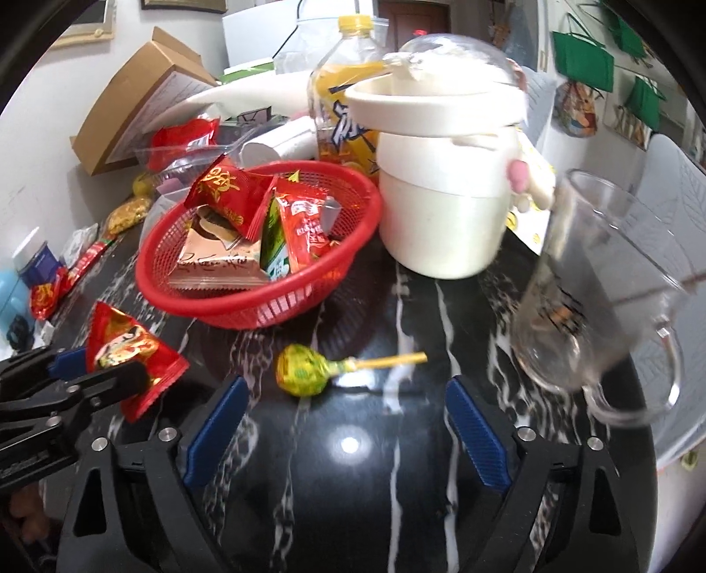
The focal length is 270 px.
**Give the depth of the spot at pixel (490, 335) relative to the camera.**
16.0 cm.

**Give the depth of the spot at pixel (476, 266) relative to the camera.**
17.5 cm.

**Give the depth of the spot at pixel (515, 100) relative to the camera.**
8.7 cm.

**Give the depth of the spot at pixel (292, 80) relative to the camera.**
30.7 cm.

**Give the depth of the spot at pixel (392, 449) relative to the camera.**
12.1 cm.

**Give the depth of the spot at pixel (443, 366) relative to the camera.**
15.0 cm.

